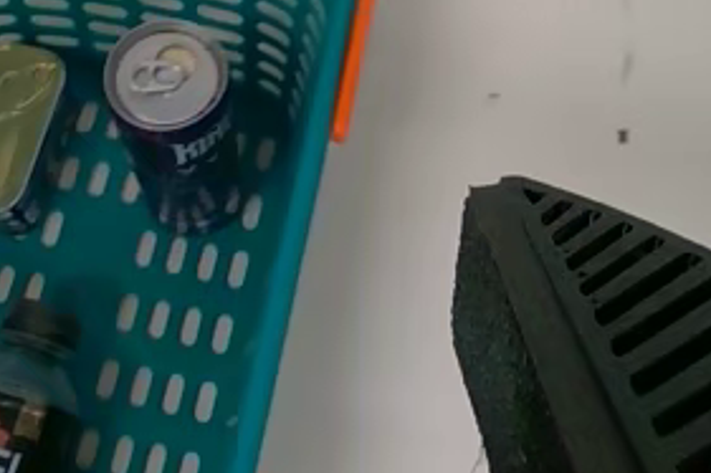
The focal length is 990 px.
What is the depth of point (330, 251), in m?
0.417
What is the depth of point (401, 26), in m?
0.457
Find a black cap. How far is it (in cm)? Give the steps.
Position in the image: (31, 322)
Endpoints: (7, 315), (80, 335)
Size in the image = √((80 - 7)² + (335 - 315)²) = 76 px
Real size ≈ 3.8 cm
Distance from the camera = focal length · real size / size in the image = 990 · 3.8 / 76 = 49.5 cm
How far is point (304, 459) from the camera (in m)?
0.385
